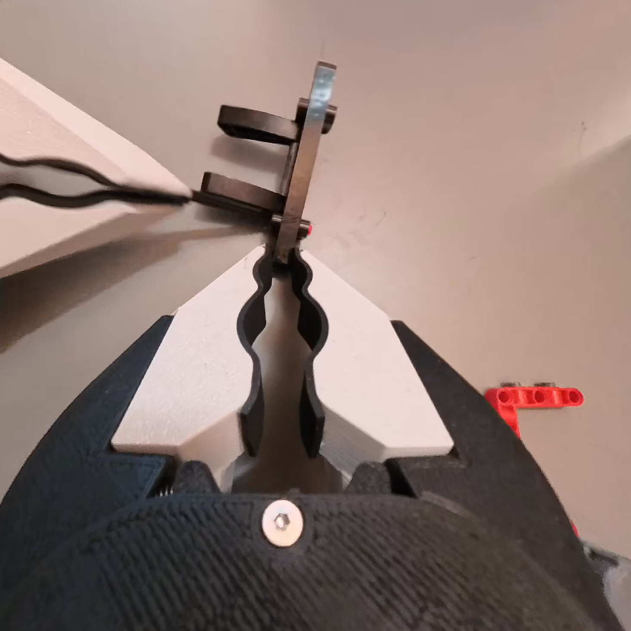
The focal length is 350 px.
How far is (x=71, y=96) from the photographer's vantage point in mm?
143

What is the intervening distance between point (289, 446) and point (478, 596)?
0.321 ft

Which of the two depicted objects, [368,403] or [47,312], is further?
[47,312]

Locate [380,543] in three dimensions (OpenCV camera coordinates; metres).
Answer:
(0.008, 0.031, 0.052)

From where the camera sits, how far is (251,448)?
81 mm

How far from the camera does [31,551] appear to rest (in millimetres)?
49

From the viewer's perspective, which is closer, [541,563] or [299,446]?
[541,563]

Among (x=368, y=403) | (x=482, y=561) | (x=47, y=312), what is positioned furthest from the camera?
(x=47, y=312)

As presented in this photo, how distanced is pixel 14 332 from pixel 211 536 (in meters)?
0.128

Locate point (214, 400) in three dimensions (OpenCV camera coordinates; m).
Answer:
(-0.022, 0.017, 0.072)

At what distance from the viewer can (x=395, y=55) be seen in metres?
0.188

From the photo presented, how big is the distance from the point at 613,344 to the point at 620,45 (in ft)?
0.655

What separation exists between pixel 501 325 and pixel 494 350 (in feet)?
0.041

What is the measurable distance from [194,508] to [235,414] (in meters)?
0.020

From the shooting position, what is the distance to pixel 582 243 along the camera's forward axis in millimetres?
190

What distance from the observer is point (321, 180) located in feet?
0.538

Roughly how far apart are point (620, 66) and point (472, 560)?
1.005 ft

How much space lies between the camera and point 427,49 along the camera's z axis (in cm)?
19.4

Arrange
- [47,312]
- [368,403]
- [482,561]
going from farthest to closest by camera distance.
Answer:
1. [47,312]
2. [368,403]
3. [482,561]

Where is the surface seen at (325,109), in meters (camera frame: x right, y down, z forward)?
(0.003, -0.086, 0.137)

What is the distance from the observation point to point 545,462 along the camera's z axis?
16.2cm

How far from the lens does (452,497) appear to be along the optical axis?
62mm
